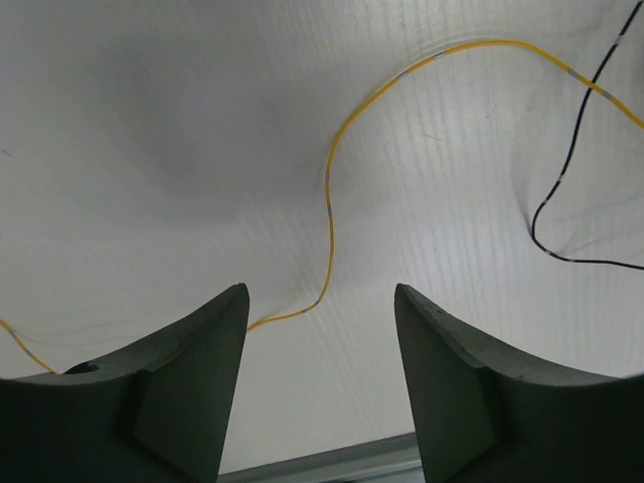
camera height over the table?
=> 15.2 centimeters
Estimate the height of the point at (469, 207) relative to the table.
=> 0.0 centimeters
